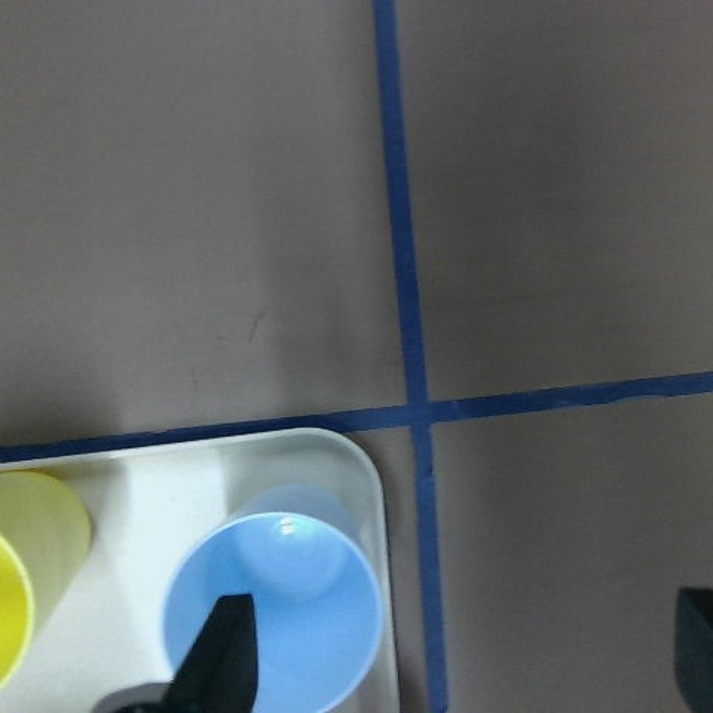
Prompt: How far are you from the cup at (x=9, y=534)? Measure from the fingertips. Tell me briefly.
Response: The gap is 17.3 cm.

